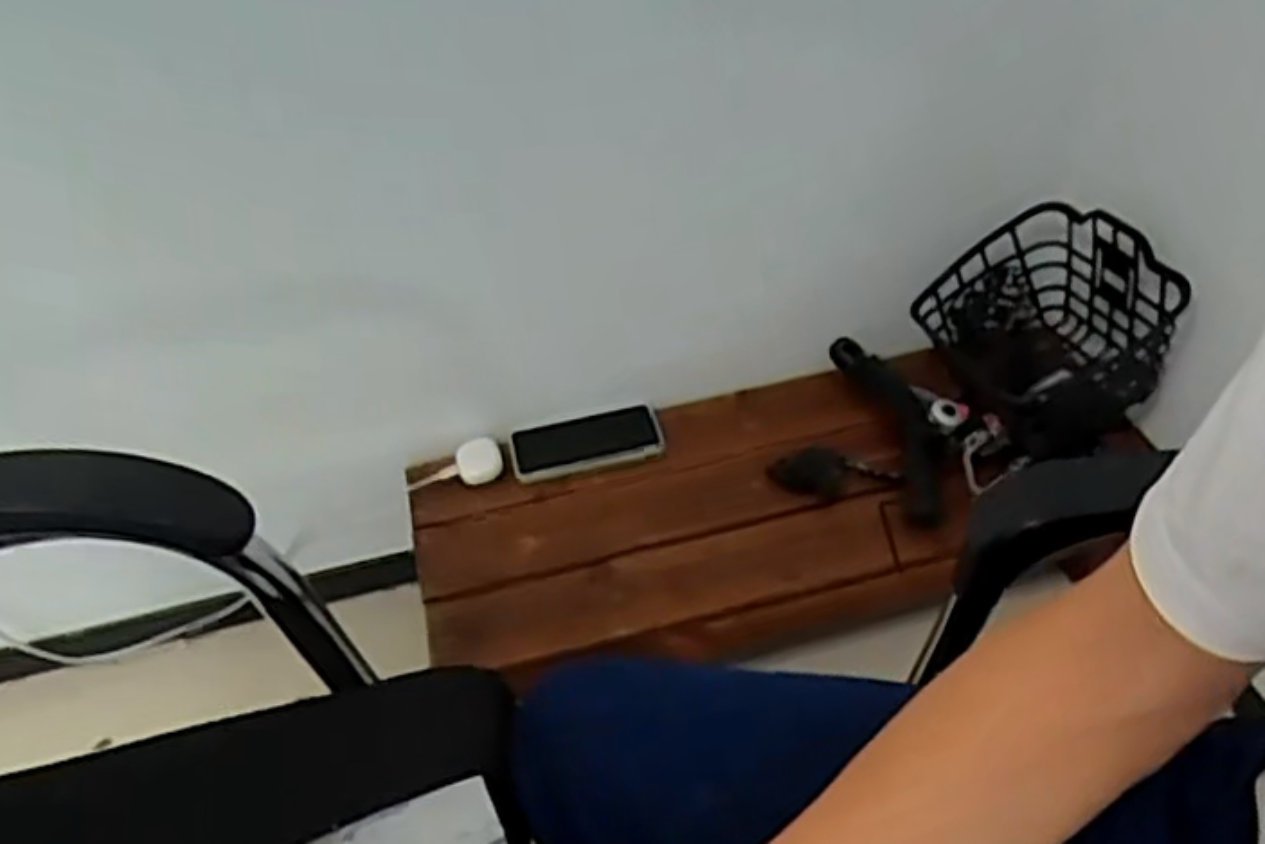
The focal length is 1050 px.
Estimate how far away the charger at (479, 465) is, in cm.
115.9
